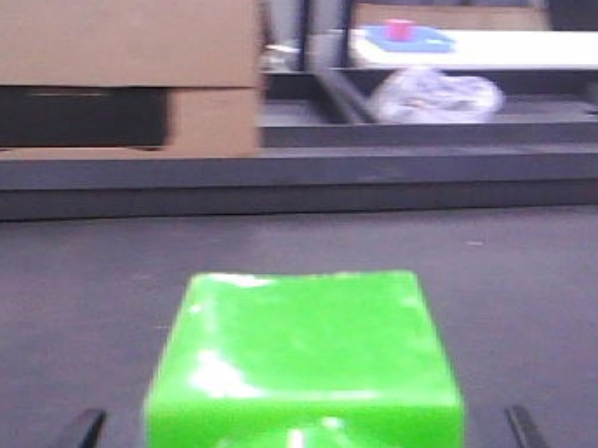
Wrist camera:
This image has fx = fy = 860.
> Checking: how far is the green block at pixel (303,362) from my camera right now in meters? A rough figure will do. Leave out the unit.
0.10
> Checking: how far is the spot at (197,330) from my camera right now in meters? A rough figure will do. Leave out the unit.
0.11
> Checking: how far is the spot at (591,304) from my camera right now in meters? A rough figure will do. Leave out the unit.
0.90
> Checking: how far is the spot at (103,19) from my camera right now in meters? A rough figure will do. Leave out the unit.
0.96
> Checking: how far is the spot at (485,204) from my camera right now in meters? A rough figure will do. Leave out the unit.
1.11
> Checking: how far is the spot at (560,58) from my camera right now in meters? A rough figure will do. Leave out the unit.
2.41
